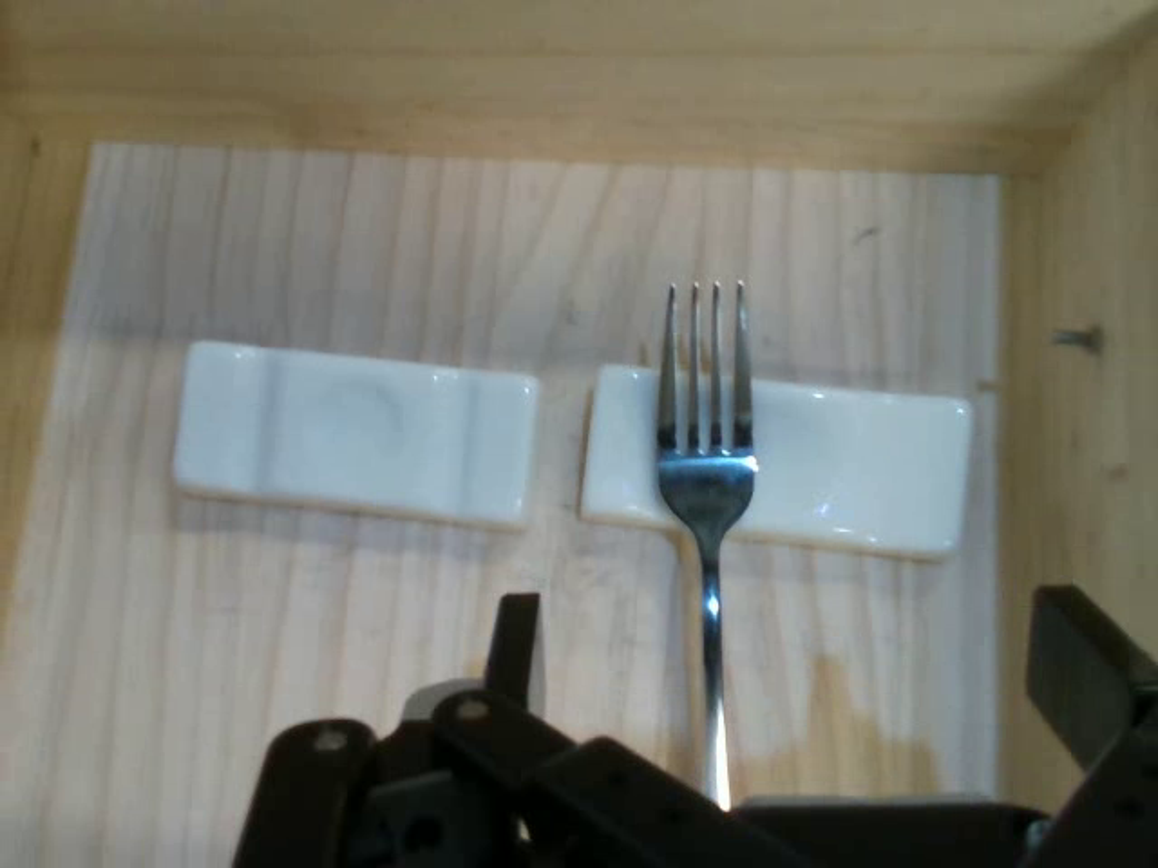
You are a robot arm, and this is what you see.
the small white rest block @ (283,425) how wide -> 4.3 cm.
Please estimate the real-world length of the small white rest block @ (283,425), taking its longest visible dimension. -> 10.2 cm.
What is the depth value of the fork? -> 29.6 cm.
